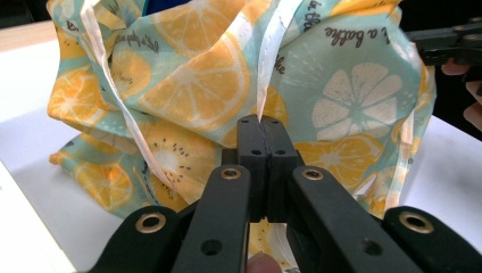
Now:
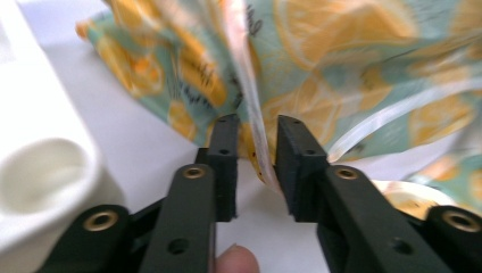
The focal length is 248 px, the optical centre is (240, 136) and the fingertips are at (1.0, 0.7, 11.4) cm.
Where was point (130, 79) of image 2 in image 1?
[107, 193]
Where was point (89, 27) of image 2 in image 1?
[63, 157]
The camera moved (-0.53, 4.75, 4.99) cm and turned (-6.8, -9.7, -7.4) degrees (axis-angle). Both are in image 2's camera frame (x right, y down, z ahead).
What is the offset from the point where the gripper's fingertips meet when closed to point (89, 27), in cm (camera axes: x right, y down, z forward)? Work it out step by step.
In image 1: (63, 157)
Lens distortion: small
With the camera's turn undone = (63, 157) rotated by (6.8, 9.7, 7.4) degrees = (120, 109)
Disparity in y = 109 - 27 = 82 px
Pixels from centre = 109 - 136 = -27 px
Depth = (focal length * move down - pixels from centre * move ahead) / disparity = (248 * 4.75 - (-27) * 4.99) / 82 = (1178 - (-134.73)) / 82 = 1312.73 / 82 = 16.0 cm
Right of the camera ~ -9.9 cm
Down from the camera ~ -7.2 cm
From the fingertips = (right, down, depth) - fingertips = (-9.9, -7.2, 16.0) - (1.0, 0.7, 11.4) = (-10.9, -7.9, 4.6) cm
Between the fingers? no
